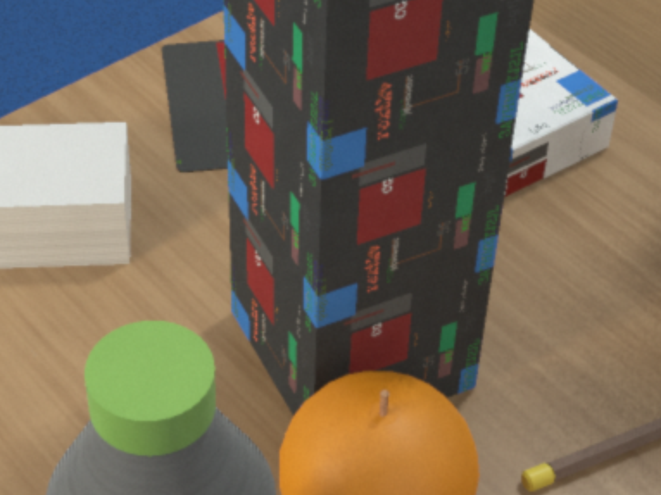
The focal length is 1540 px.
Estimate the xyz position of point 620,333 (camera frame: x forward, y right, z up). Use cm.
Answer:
(59.2, 11.0, -3.3)

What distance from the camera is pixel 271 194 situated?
1.646 ft

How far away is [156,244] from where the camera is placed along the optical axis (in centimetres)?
61.8

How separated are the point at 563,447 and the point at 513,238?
10.4 centimetres

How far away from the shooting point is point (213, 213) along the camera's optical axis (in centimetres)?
63.1

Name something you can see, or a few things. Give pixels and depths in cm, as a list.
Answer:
- box (370,97): 44.0 cm
- pencil (635,437): 54.9 cm

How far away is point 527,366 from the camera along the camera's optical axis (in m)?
0.579

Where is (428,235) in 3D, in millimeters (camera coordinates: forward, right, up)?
(496, 31, 4)

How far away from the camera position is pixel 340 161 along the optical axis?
453 mm

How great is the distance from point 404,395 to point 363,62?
11.8cm

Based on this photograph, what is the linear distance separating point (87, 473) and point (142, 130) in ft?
1.034

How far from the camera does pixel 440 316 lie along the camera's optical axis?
530mm

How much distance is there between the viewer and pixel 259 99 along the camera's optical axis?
48.3cm

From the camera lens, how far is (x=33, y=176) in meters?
0.594
